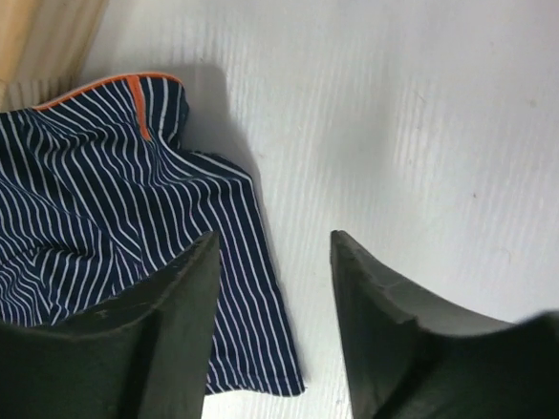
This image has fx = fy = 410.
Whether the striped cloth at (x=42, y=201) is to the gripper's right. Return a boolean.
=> false
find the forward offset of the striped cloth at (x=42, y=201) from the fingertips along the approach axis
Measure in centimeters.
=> ~6.9 cm
